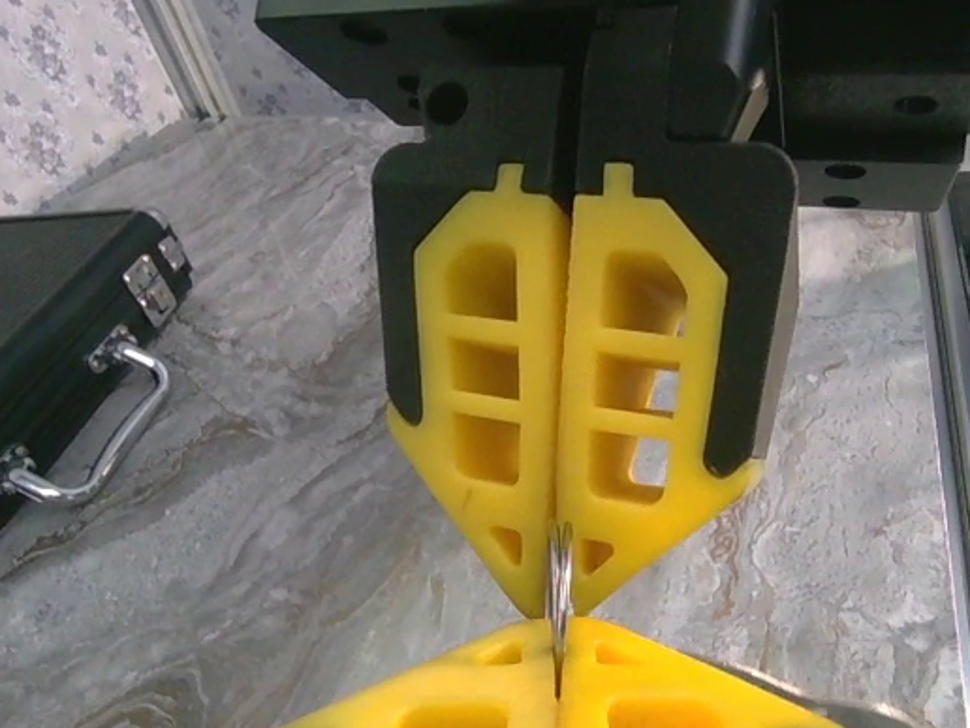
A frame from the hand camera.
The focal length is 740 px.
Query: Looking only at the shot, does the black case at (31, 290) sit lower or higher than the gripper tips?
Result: Higher.
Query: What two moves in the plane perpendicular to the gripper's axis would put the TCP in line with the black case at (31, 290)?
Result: 11.6 in left / 2.3 in down.
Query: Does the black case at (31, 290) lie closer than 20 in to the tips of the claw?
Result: Yep.
